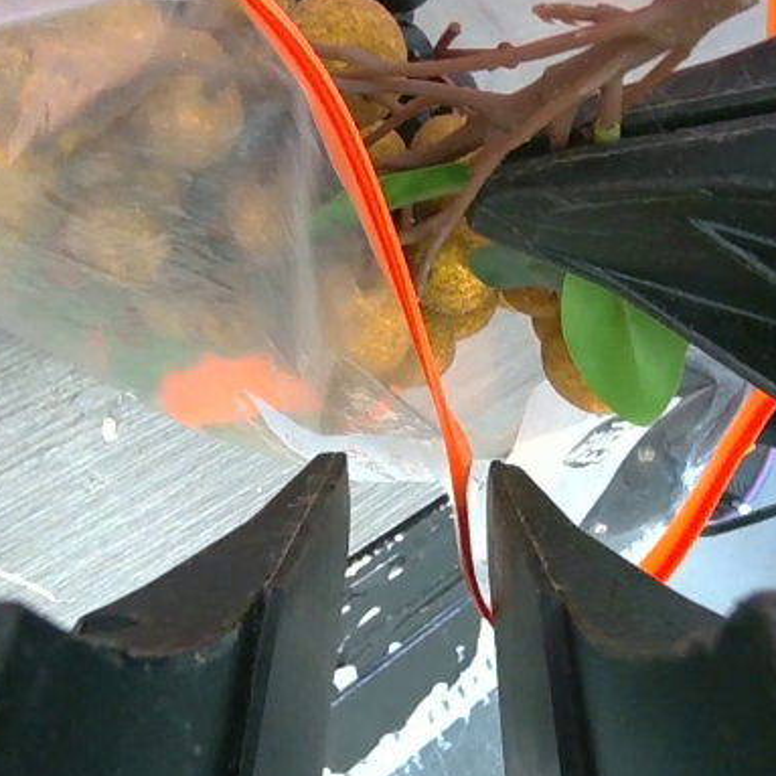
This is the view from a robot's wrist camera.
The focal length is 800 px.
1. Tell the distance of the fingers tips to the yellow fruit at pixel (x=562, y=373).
About 0.036 meters
